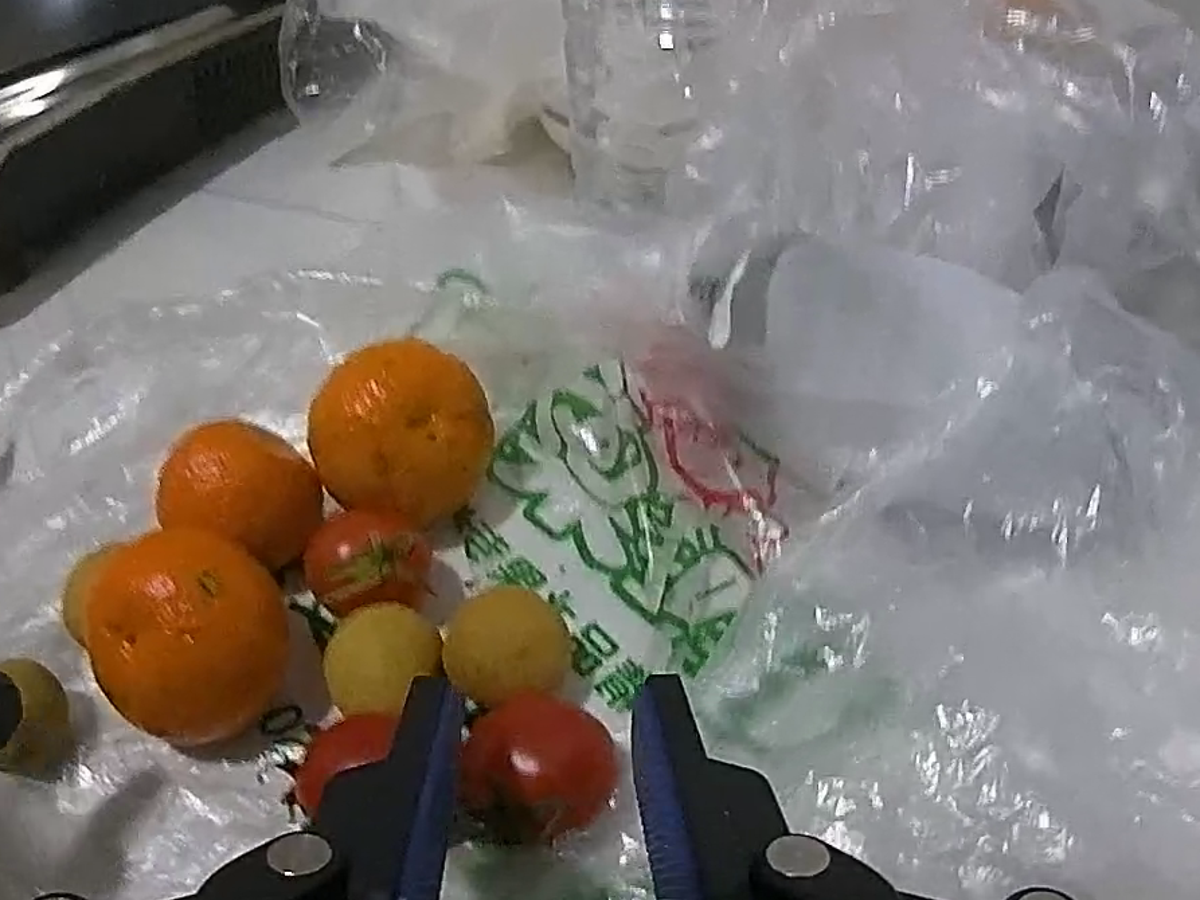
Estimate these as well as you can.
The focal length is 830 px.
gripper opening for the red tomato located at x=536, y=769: 2.6cm
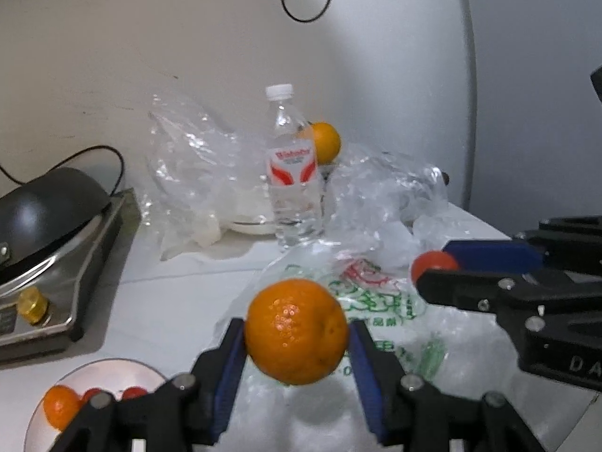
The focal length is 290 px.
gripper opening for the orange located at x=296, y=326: 4.0cm
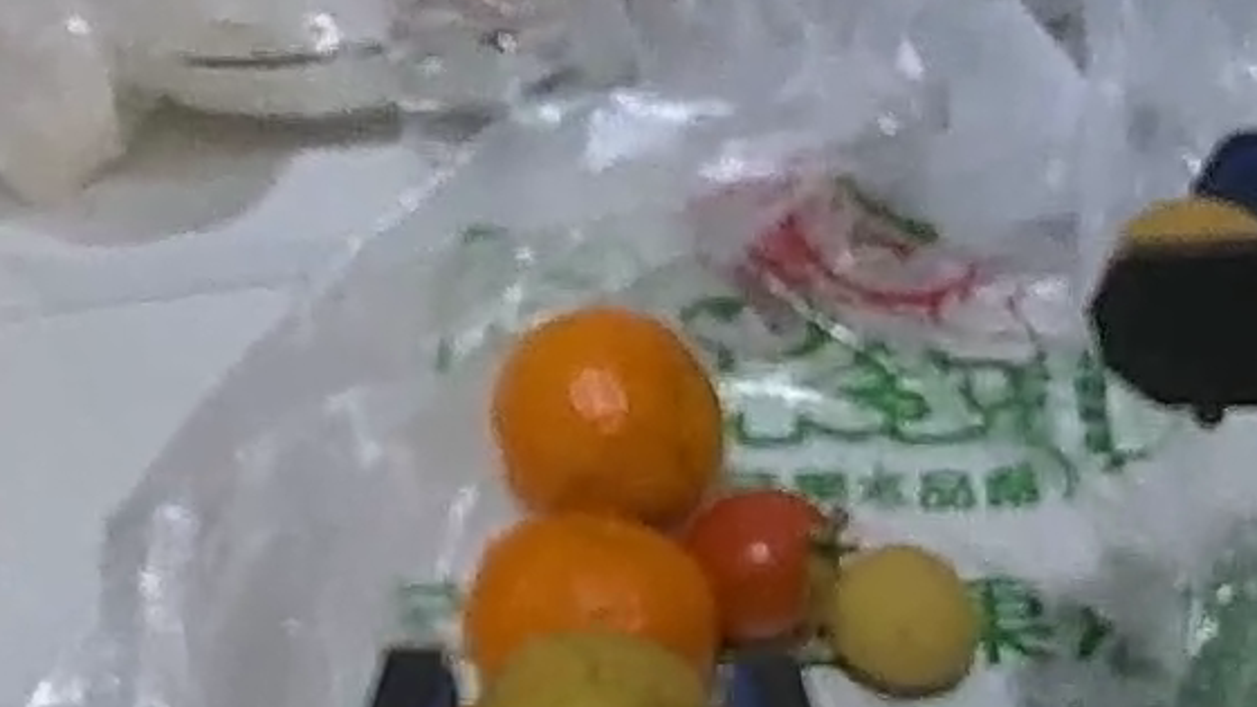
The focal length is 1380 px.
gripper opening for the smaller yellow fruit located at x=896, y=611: 2.6cm
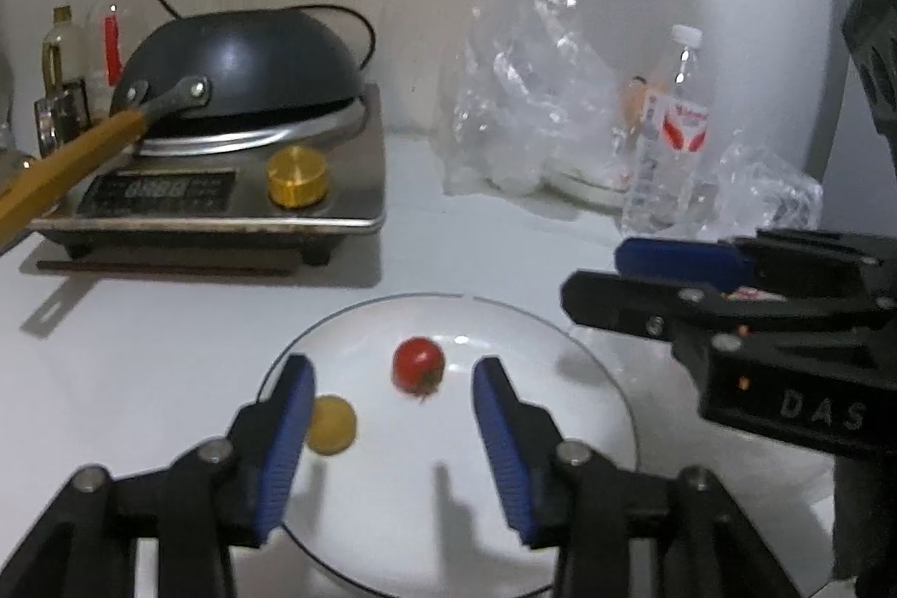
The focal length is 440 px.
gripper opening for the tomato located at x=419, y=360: 2.7cm
